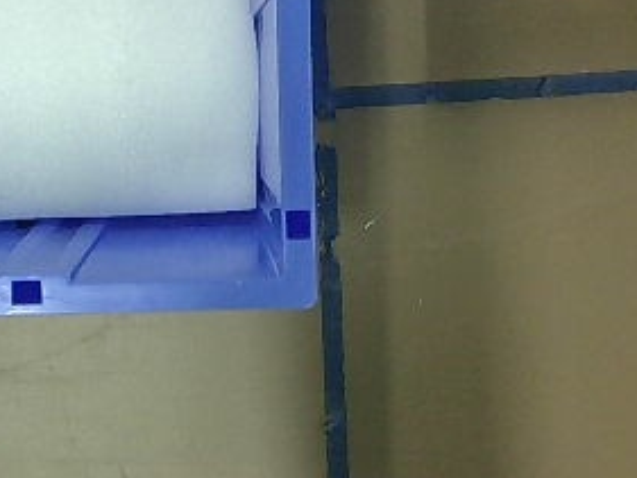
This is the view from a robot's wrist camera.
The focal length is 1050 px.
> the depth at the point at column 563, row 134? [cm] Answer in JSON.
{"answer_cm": 50.4}
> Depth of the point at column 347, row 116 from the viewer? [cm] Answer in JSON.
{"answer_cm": 49.4}
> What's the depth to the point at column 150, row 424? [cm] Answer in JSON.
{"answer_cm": 51.1}
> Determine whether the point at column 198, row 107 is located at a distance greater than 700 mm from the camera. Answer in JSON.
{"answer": false}
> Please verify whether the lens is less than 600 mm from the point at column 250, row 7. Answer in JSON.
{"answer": true}
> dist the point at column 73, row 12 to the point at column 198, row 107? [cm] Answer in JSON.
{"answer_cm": 6.8}
